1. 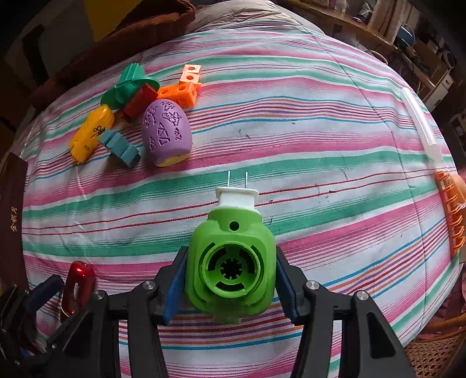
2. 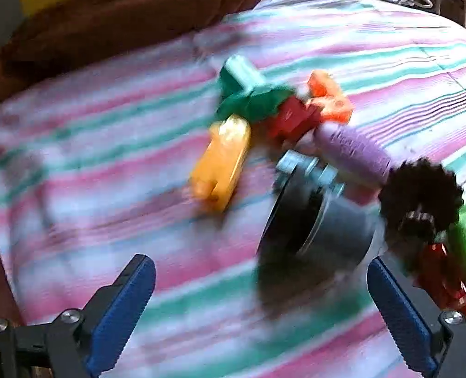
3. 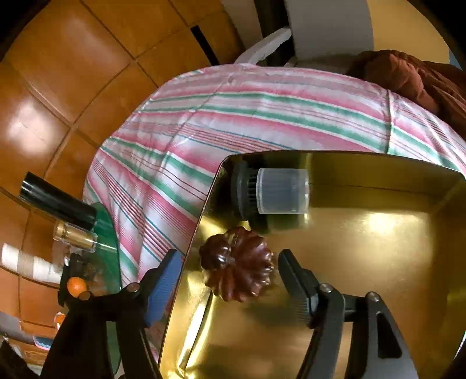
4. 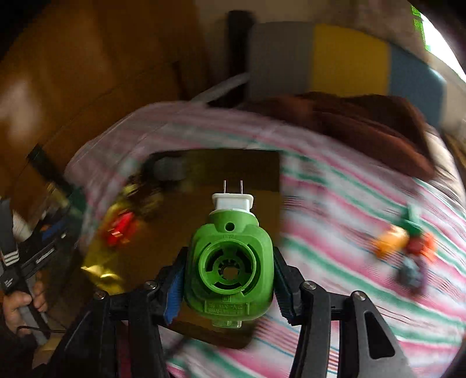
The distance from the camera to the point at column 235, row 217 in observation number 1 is 0.095 meters.
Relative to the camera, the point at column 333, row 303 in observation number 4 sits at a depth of 0.065 meters.
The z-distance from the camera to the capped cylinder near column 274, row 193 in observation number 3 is 0.146 meters.
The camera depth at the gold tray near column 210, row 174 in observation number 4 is 0.343 meters.
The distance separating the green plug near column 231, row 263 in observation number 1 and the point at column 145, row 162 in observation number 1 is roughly 0.118 meters.
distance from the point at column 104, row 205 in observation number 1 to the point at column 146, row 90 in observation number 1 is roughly 0.122 meters
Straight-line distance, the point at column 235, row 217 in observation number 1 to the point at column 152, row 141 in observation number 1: 0.092 meters.
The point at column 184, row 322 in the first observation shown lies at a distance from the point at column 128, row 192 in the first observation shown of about 0.115 meters.
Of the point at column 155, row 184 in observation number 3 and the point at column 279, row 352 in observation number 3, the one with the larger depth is the point at column 155, row 184 in observation number 3.
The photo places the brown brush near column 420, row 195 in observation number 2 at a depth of 0.158 meters.
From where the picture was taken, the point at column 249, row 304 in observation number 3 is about 0.153 meters away.
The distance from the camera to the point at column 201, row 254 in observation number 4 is 0.084 meters.
